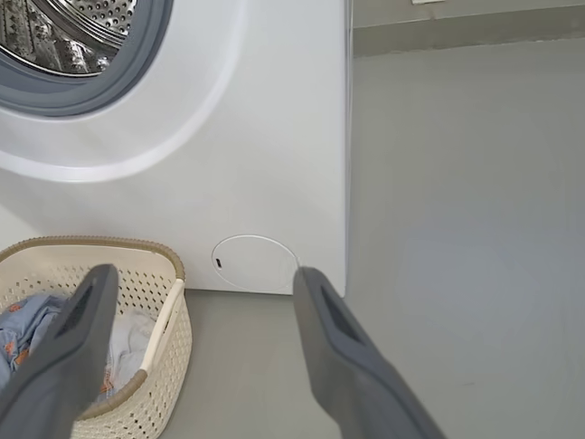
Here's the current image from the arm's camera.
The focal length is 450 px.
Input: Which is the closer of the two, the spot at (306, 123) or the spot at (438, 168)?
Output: The spot at (306, 123).
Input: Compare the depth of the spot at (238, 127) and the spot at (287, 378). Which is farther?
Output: The spot at (287, 378).
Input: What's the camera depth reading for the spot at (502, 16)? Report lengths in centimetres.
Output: 104.7 cm.
